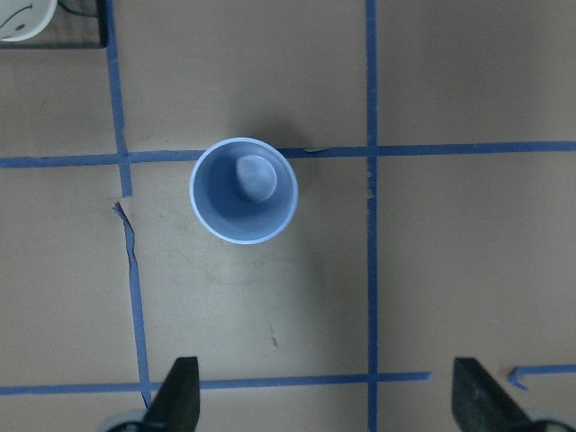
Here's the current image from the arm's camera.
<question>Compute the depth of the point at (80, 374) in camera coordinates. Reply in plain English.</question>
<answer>The point at (80, 374) sits 17.2 in from the camera.</answer>
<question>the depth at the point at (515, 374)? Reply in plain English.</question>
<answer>In this image, the depth of the point at (515, 374) is roughly 17.8 in.</answer>
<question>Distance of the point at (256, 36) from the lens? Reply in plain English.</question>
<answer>From where the picture was taken, the point at (256, 36) is about 15.2 in away.</answer>
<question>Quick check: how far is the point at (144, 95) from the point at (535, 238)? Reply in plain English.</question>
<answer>The 3D distance between the point at (144, 95) and the point at (535, 238) comes to 16.3 in.</answer>
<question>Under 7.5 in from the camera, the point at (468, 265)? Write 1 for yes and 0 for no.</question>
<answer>0</answer>
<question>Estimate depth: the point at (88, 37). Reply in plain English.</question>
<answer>The distance between the lens and the point at (88, 37) is 14.9 in.</answer>
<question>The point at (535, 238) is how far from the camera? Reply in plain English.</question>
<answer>The point at (535, 238) appears at a camera distance of 16.8 in.</answer>
